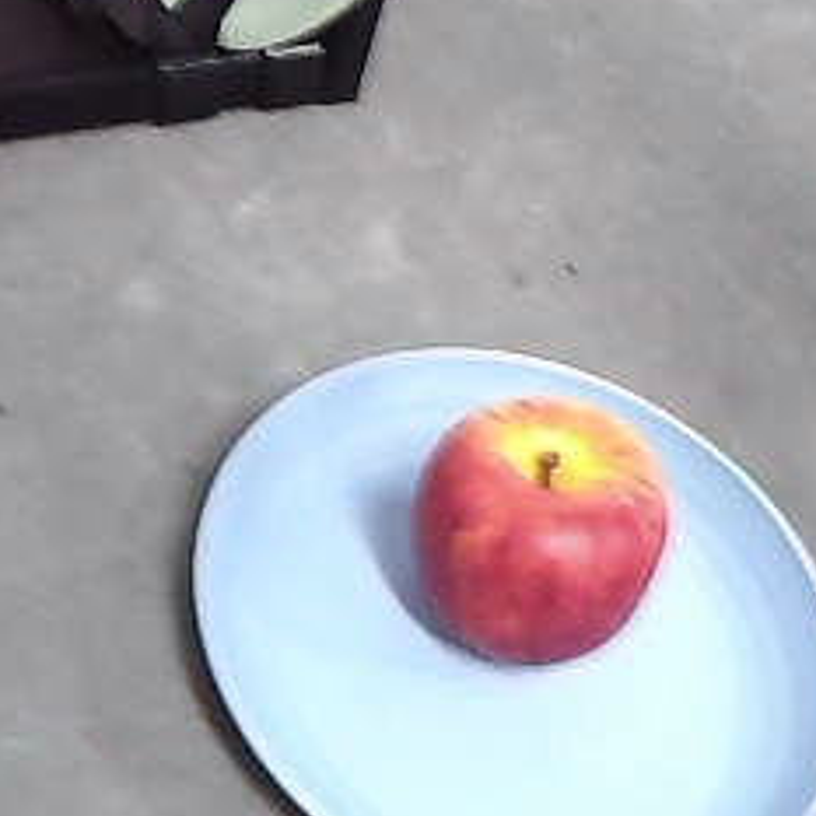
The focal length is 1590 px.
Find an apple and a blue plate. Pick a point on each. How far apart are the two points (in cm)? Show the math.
Apple: pixel (544, 506), depth ~ 44.0 cm
Blue plate: pixel (667, 761), depth ~ 47.1 cm
Difference in the image plane ~ 8.2 cm
Depth difference = 47.1 - 44.0 = 3.1 cm
Distance = sqrt(difference in the image plane**2 + depth difference**2) = sqrt(8.2**2 + 3.1**2) = 8.8 cm
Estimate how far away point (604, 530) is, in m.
0.446
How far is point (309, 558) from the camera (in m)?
0.462
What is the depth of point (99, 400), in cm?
47.3
